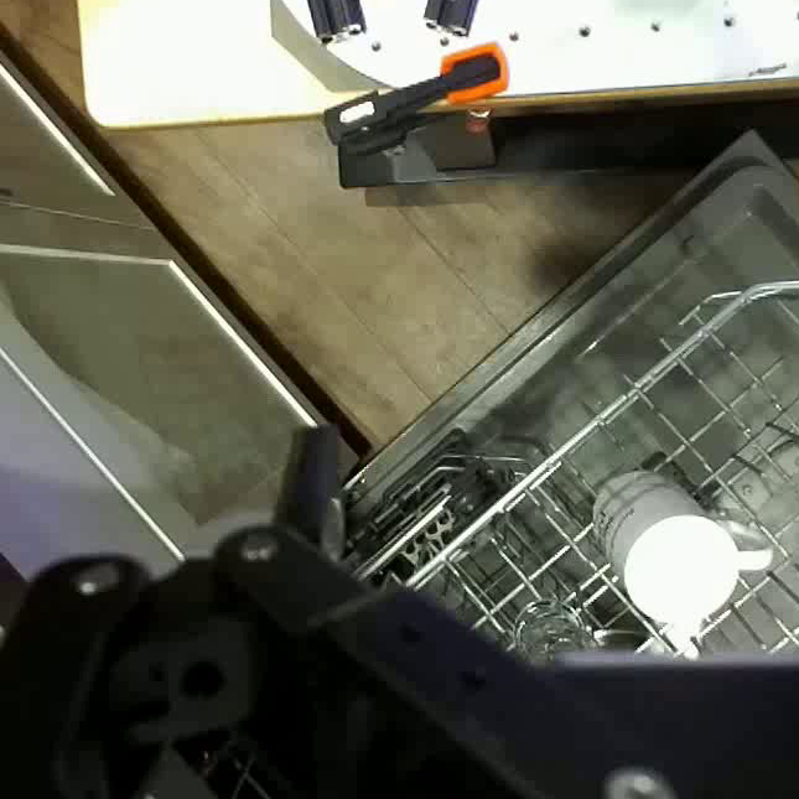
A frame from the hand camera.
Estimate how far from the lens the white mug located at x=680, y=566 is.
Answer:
I'd estimate 64.6 centimetres.
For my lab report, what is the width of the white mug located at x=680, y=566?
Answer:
Looks like 8.2 centimetres.
